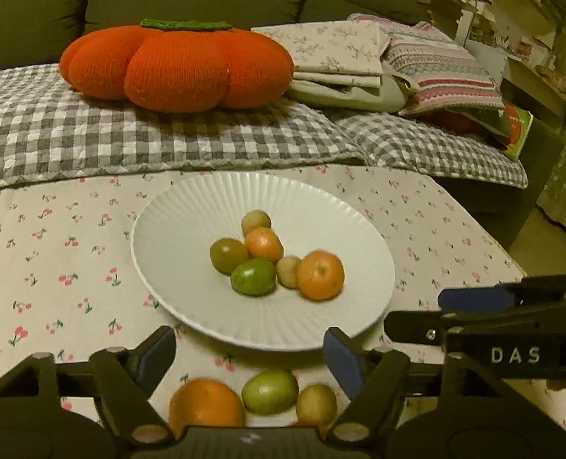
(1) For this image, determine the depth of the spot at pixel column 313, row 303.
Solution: 25.4 centimeters
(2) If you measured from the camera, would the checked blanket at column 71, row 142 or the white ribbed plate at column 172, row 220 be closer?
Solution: The white ribbed plate
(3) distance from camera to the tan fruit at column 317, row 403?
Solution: 18.3 centimeters
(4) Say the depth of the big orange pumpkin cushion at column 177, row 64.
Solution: 35.8 centimeters
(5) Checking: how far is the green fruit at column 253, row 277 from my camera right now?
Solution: 25.4 centimeters
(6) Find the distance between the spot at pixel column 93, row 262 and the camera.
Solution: 25.6 centimeters
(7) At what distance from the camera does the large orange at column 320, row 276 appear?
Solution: 24.3 centimeters
